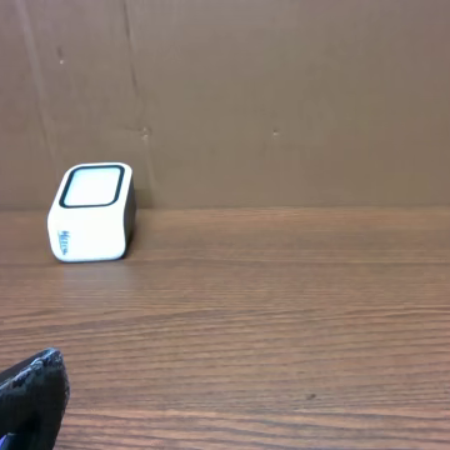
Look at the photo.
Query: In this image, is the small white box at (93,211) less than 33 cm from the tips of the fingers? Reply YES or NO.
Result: NO
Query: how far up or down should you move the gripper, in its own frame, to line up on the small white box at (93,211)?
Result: down 11.7 cm
